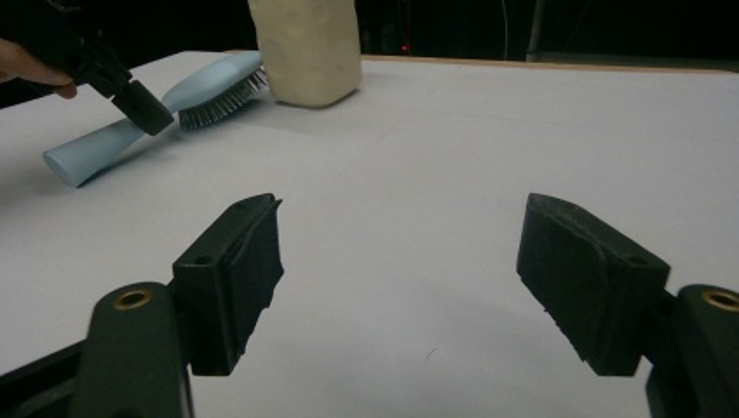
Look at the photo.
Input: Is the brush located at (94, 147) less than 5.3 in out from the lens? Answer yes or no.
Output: No.
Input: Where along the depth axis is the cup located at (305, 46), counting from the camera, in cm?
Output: Somewhere near 33.6 cm.
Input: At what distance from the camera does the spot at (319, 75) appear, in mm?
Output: Its depth is about 352 mm.
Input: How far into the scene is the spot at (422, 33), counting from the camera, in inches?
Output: Looks like 71.7 in.
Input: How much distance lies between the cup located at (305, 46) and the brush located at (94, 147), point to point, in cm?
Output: The distance is about 18.9 cm.
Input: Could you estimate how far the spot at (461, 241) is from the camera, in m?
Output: That's 0.196 m.
